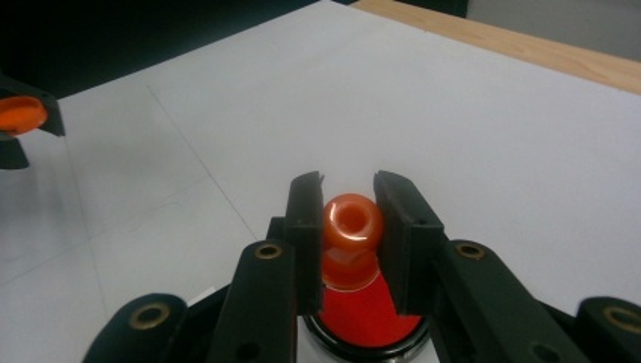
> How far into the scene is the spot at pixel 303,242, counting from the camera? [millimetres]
75 millimetres
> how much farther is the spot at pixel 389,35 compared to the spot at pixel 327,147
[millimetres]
123 millimetres
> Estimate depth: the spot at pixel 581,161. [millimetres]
217 millimetres
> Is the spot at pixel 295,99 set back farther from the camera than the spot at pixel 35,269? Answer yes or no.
yes
